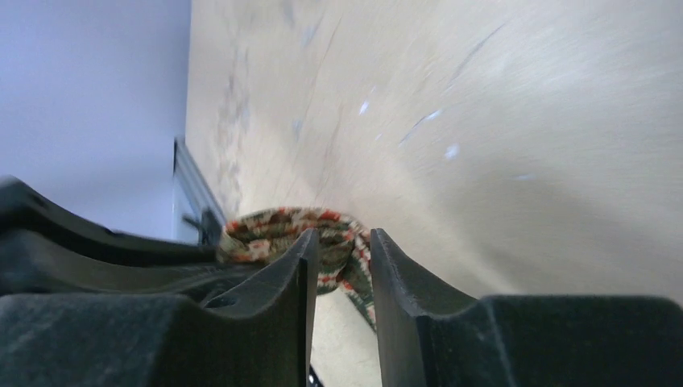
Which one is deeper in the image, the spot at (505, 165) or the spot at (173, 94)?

the spot at (173, 94)

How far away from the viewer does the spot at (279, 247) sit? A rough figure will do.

201mm

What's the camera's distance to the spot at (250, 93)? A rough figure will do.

351mm

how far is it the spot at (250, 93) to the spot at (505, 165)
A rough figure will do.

276mm

